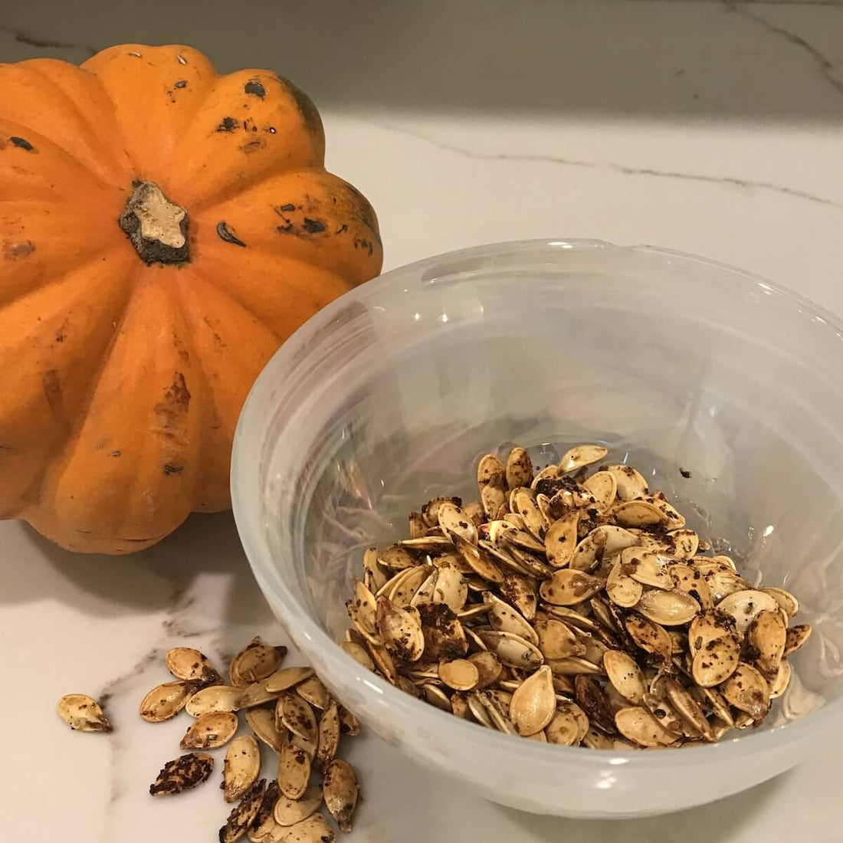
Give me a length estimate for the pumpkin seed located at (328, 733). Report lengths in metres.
Roughly 0.017 m at its longest.

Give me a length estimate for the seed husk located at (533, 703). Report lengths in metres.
Roughly 0.018 m at its longest.

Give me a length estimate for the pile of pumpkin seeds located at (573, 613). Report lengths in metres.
Roughly 0.110 m at its longest.

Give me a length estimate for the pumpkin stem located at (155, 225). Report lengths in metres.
Roughly 0.023 m at its longest.

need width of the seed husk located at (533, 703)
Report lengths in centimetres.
That'd be about 1.1 cm.

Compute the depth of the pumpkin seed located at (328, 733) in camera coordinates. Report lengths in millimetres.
Around 349 mm.

